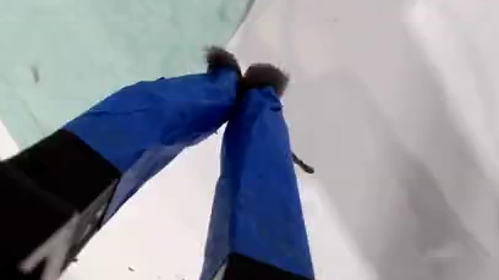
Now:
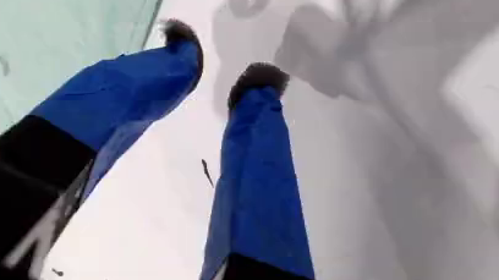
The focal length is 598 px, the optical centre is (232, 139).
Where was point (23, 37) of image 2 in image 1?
[63, 52]
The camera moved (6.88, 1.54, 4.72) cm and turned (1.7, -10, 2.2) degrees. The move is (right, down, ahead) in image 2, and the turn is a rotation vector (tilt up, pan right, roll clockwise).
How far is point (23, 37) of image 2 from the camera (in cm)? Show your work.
Same point in image 1: (63, 52)
Lens distortion: small
Corrected for the turn = (63, 52) rotated by (-1.7, 10, -2.2) degrees = (169, 77)
Shift in x = 169 - 23 = 146 px
Pixels from centre = 169 - 232 = -63 px
Depth = (focal length * move right - pixels from centre * move ahead) / shift = (598 * 6.88 - (-63) * 4.72) / 146 = (4114.24 - (-297.36)) / 146 = 4411.6 / 146 = 30.2 cm
